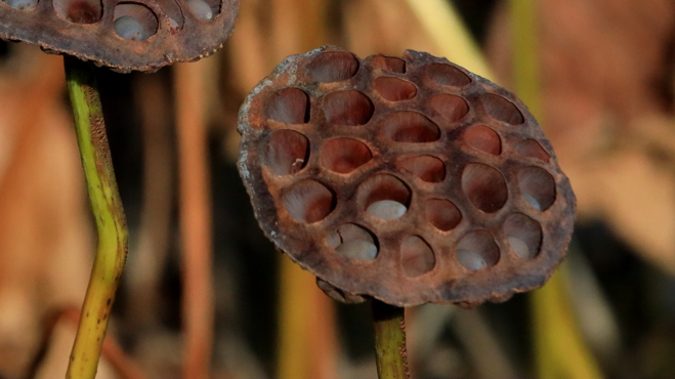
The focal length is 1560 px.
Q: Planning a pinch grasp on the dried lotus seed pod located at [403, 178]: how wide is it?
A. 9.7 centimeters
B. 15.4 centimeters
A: A. 9.7 centimeters
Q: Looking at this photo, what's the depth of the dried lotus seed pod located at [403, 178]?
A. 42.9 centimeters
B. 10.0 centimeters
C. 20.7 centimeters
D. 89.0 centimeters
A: A. 42.9 centimeters
